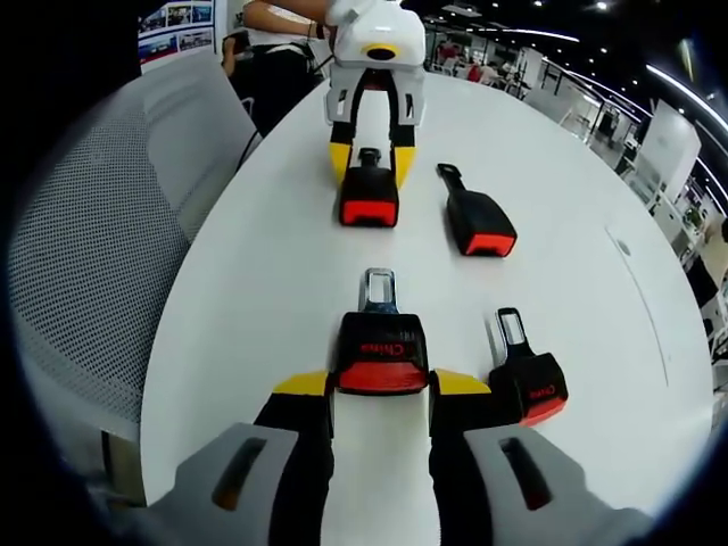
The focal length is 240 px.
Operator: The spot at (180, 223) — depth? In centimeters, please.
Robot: 30.0 cm
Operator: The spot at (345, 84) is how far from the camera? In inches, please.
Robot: 7.0 in
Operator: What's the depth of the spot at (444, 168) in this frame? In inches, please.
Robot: 11.0 in
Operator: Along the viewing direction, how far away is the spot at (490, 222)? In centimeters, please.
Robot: 18.5 cm
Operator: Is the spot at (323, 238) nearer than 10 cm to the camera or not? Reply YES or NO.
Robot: NO
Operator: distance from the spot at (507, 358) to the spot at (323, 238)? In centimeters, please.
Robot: 17.0 cm
